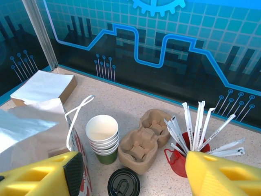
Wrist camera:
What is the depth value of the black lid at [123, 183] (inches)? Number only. 17.6
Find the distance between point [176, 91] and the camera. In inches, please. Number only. 28.5
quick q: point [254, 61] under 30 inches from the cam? yes
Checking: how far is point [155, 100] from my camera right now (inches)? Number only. 29.5
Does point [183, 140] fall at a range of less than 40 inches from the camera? yes
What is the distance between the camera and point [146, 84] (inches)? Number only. 30.5
